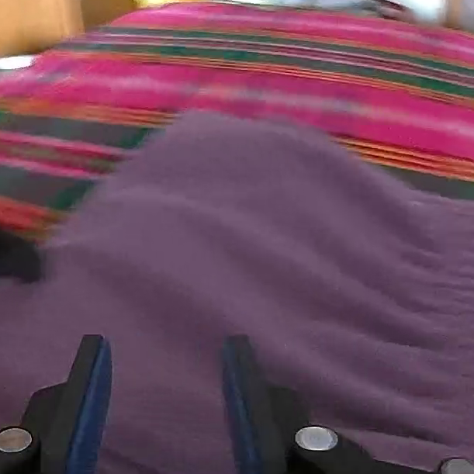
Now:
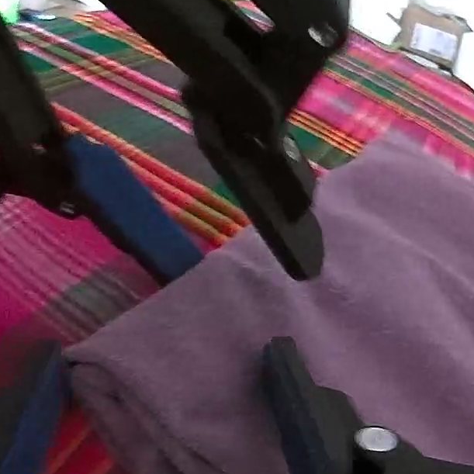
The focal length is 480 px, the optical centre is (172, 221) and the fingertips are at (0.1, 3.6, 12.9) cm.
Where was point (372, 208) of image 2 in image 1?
[151, 179]
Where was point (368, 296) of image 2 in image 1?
[135, 265]
